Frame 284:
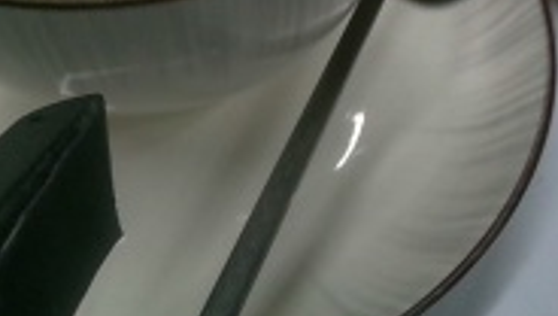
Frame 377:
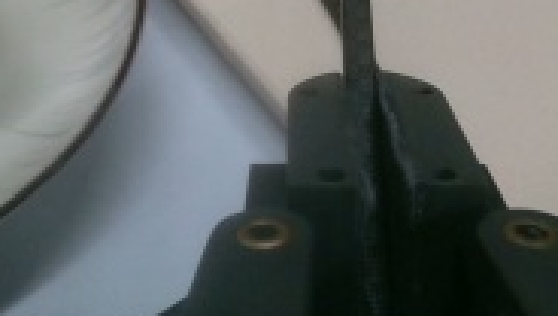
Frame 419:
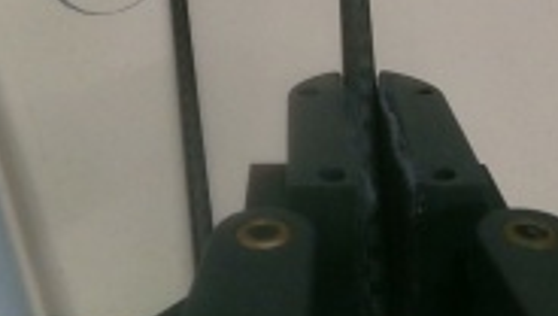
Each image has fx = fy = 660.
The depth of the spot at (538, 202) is 8.1 inches.
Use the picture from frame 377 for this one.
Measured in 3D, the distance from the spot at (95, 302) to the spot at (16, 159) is 1.6 inches.
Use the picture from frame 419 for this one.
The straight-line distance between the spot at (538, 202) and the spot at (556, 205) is 0.3 inches.
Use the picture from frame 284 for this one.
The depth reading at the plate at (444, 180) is 5.8 inches.
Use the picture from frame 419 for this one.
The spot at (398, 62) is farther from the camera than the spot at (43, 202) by 2.0 inches.
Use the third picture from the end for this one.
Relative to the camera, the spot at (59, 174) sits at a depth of 3.1 inches.
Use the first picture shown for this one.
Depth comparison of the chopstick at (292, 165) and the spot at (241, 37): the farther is the chopstick at (292, 165).
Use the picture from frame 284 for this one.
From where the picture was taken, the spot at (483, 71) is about 6.3 inches away.
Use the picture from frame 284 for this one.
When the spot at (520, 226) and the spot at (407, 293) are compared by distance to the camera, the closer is the spot at (407, 293).
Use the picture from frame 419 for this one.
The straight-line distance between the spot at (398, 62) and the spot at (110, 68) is 3.6 inches.
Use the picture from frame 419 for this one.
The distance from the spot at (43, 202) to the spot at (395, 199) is 4.2 inches.
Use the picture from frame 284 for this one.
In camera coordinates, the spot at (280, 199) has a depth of 6.0 inches.
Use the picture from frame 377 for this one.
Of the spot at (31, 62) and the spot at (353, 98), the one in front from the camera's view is the spot at (353, 98).
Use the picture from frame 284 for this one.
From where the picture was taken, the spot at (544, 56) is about 5.7 inches away.
